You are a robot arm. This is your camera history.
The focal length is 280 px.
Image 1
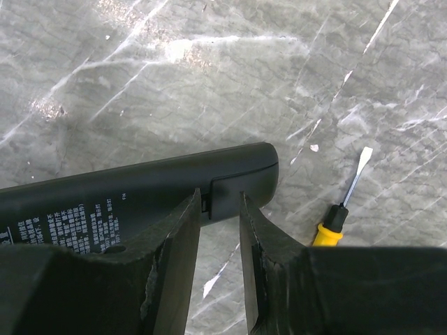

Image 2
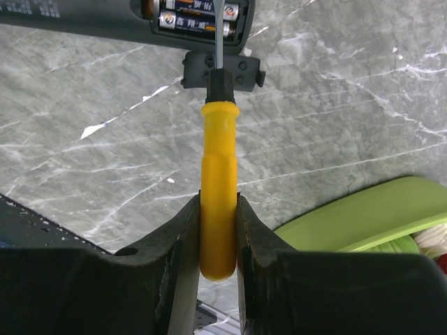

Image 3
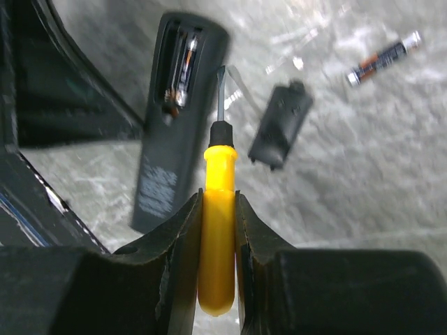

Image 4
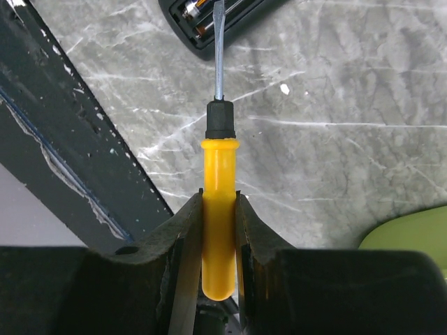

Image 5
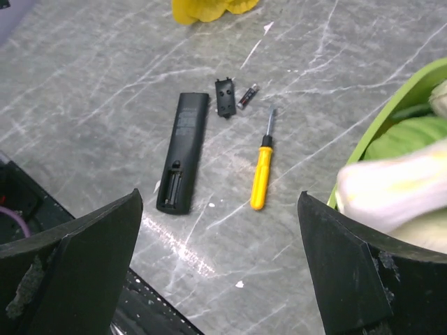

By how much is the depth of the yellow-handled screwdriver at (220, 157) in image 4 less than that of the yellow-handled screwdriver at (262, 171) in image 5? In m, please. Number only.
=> 0.226
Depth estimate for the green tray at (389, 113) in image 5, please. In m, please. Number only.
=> 0.278
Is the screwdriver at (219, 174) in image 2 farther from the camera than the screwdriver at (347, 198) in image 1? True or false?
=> False
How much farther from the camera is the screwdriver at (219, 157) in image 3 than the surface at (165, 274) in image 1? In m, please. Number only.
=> 0.074
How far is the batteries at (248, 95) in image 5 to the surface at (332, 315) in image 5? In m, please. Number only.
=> 0.343
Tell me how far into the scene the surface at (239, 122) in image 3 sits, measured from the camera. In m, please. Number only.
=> 0.206
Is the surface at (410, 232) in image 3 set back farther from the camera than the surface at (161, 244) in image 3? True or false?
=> True
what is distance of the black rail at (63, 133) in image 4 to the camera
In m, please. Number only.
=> 0.224
